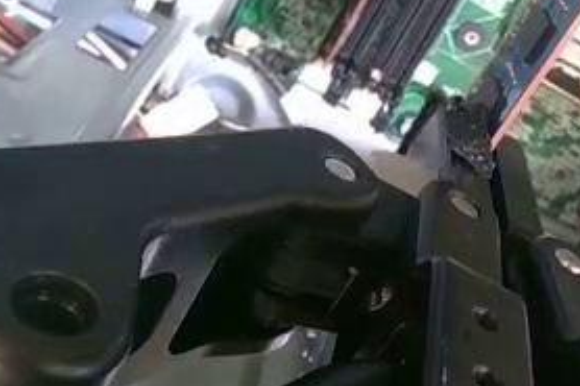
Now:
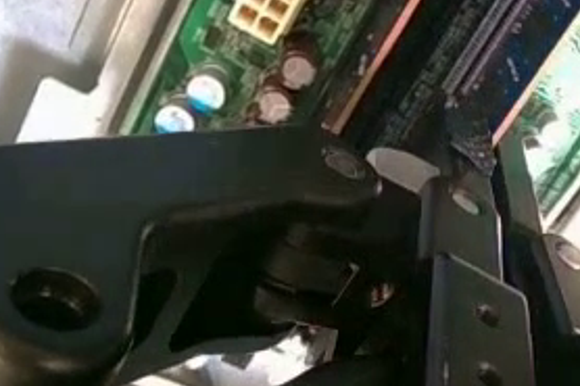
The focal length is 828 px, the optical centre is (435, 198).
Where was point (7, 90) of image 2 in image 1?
out of view
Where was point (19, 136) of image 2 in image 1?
out of view
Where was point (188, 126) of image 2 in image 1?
out of view
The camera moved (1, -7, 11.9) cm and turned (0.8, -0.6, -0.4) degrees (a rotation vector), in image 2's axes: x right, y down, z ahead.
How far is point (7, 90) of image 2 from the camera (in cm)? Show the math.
Match in image 1: out of view, so can't triangulate
Estimated depth ≈ 19.3 cm
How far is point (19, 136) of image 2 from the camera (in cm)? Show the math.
Match in image 1: out of view, so can't triangulate
Estimated depth ≈ 18.8 cm
